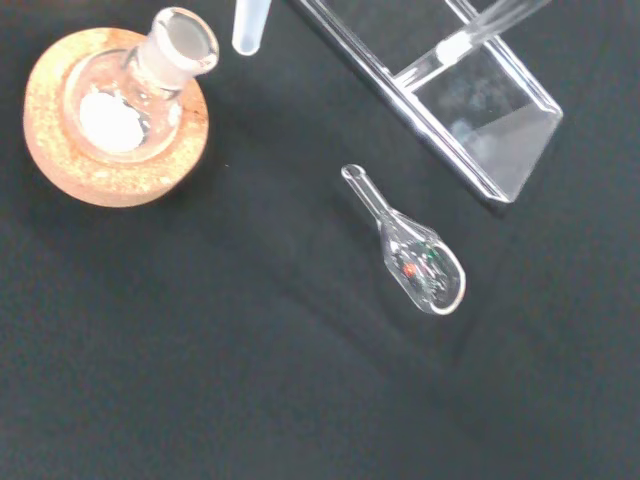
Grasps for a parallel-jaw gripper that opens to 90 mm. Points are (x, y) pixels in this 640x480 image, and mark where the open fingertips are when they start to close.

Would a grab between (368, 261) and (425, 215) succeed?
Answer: Yes

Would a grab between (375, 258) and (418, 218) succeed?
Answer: Yes

